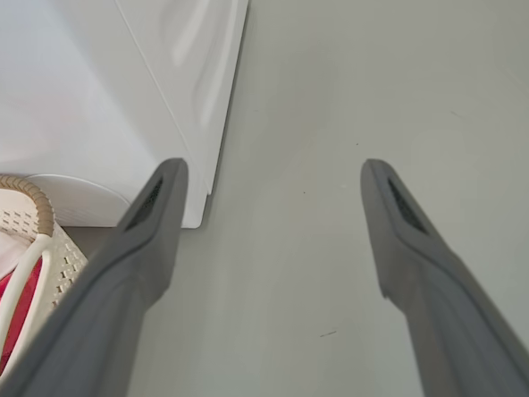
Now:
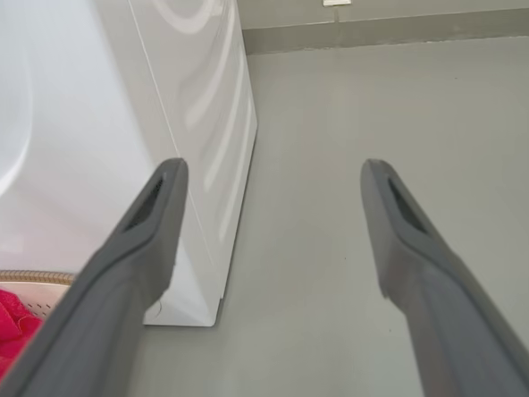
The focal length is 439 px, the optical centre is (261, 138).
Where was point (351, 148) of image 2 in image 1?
[365, 13]
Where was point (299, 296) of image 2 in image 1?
[301, 190]
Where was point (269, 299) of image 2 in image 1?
[265, 195]
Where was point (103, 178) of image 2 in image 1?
[6, 46]
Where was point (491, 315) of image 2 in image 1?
on the gripper
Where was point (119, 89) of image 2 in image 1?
out of view
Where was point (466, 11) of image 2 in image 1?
out of view
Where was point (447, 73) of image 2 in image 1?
out of view
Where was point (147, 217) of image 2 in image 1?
on the gripper
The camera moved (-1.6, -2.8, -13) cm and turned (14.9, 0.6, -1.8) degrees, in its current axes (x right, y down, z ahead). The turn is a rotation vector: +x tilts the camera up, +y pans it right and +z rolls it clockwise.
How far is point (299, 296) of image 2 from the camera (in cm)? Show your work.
In image 1: (301, 190)
Lens distortion: small
Without the rotation = (301, 190) rotated by (-14.9, -0.6, 1.8) degrees = (295, 313)
Shift in y = 313 - 296 = 17 px
Pixels from centre = 313 - 138 = 175 px
Depth = (focal length * move down - pixels from centre * move ahead) / shift = (439 * (-2.8) - 175 * (-13)) / 17 = (-1229.2 - (-2275)) / 17 = 1045.8 / 17 = 61.5 cm
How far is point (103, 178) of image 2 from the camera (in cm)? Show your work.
In image 1: (6, 46)
Lens distortion: small
Without the rotation = (6, 46) rotated by (-14.9, -0.6, 1.8) degrees = (7, 153)
Shift in x = 7 - 103 = -96 px
Pixels from centre = 7 - 261 = -254 px
Depth = (focal length * move right - pixels from centre * move ahead) / shift = (439 * (-1.6) - (-254) * (-13)) / (-96) = (-702.4 - 3302) / (-96) = -4004.4 / (-96) = 41.7 cm
